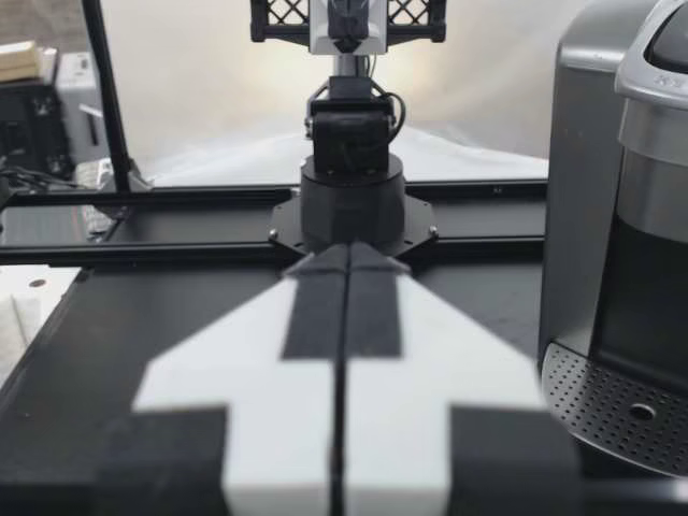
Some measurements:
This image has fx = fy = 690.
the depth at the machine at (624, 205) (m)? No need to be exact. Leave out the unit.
0.46

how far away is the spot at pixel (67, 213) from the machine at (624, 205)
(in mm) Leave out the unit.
719

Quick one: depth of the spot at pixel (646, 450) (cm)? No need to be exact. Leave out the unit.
48

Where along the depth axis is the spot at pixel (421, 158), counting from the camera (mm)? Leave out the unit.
1056

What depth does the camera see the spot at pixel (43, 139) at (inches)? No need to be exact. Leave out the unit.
80

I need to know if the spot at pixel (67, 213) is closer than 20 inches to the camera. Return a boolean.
false

